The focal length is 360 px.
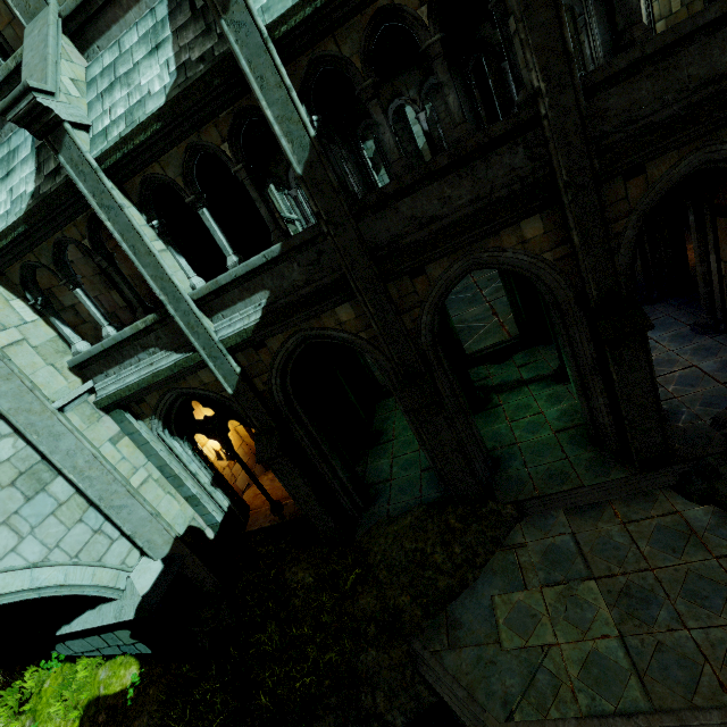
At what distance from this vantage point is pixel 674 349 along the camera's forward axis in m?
8.61

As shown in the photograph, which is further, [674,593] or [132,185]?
[132,185]

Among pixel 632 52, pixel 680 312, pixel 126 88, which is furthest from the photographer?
pixel 680 312

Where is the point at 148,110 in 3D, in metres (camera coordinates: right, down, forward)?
(-3.07, -3.61, 5.19)

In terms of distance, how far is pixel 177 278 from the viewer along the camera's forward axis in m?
6.34

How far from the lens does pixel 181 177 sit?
228 inches

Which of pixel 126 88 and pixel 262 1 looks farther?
pixel 126 88

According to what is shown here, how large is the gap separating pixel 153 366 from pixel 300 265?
372 centimetres

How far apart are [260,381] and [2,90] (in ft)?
22.6

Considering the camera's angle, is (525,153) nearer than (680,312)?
Yes

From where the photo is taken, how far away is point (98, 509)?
287 inches

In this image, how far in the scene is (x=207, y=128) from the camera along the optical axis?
5.45 meters

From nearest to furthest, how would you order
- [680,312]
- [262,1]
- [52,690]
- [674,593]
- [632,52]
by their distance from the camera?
[632,52]
[262,1]
[674,593]
[52,690]
[680,312]

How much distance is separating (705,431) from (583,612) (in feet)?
13.1

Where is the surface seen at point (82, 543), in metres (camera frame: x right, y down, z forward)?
(-5.28, 3.38, 6.82)

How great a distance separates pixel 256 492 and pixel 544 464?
25.6 feet

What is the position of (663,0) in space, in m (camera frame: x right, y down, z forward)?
(9.36, -11.31, 11.33)

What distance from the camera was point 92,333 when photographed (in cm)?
824

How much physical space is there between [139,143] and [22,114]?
145 centimetres

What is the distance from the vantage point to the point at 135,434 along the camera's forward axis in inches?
317

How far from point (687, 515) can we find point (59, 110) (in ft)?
36.8

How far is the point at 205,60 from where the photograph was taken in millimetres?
4898

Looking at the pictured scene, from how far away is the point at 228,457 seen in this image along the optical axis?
10.7 meters
